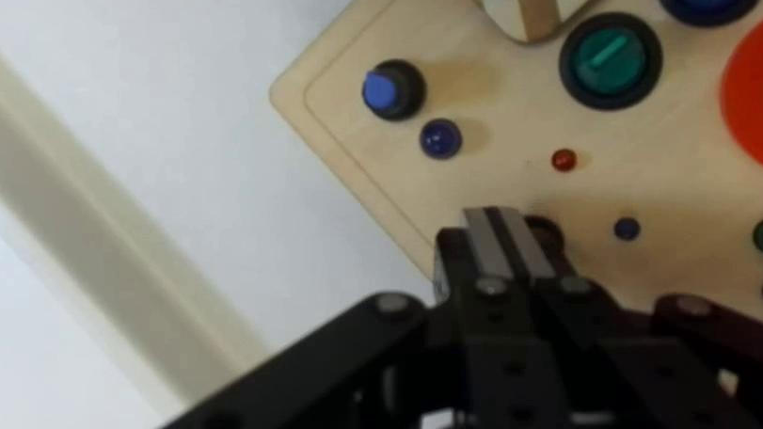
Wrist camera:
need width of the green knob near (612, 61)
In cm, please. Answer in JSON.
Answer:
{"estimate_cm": 1.6}
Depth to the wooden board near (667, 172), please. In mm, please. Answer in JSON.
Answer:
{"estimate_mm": 164}
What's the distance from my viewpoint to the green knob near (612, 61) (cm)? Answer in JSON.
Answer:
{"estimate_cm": 15.9}
